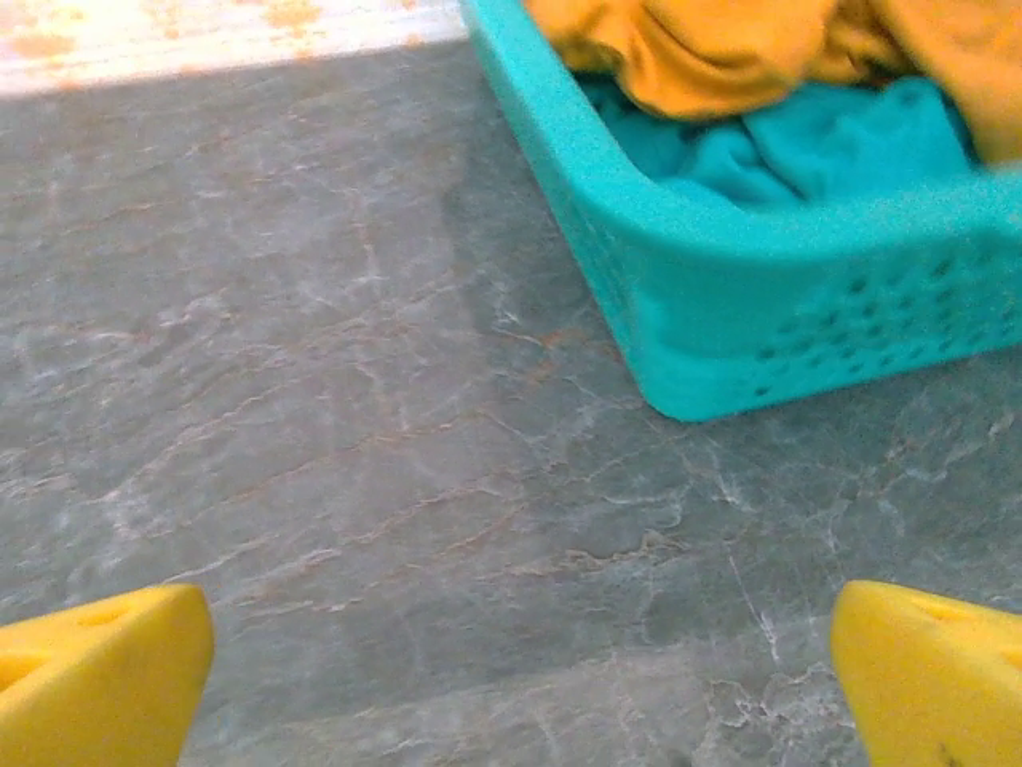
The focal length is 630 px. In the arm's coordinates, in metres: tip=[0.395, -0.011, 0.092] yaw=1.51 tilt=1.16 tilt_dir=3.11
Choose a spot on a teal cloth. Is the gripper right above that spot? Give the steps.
Teal cloth: pixel (835, 143)
Where the gripper would land: (538, 724)
Error right in the picture ≈ 0.089 m
Error up in the picture ≈ 0.129 m
Picture right, in the arm's axes = (cos(yaw), sin(yaw)) = (cos(1.51), sin(1.51)) = (0.061, 0.998)
Picture up, in the arm's axes = (-sin(yaw), cos(yaw)) = (-0.998, 0.061)
Move = error right × picture right + error up × picture up = 0.089 × (0.061, 0.998) + 0.129 × (-0.998, 0.061) = (-0.123, 0.097) m
Target = tip + move = (0.395, -0.011) + (-0.123, 0.097) = (0.272, 0.086) m
Distance to move = √((-0.123)² + 0.097²) = 0.157 m
Lined up (within 0.02 m)? 0.157 ≥ 0.02, so no
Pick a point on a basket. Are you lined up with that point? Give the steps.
Basket: pixel (736, 310)
Where the gripper would land: (538, 724)
Error right in the picture ≈ 0.046 m
Error up in the picture ≈ 0.062 m
Picture right, in the arm's axes = (cos(yaw), sin(yaw)) = (cos(1.51), sin(1.51)) = (0.061, 0.998)
Picture up, in the arm's axes = (-sin(yaw), cos(yaw)) = (-0.998, 0.061)
Move = error right × picture right + error up × picture up = 0.046 × (0.061, 0.998) + 0.062 × (-0.998, 0.061) = (-0.059, 0.050) m
Target = tip + move = (0.395, -0.011) + (-0.059, 0.050) = (0.336, 0.039) m
Distance to move = √((-0.059)² + 0.050²) = 0.077 m
Lined up (within 0.02 m)? 0.077 ≥ 0.02, so no
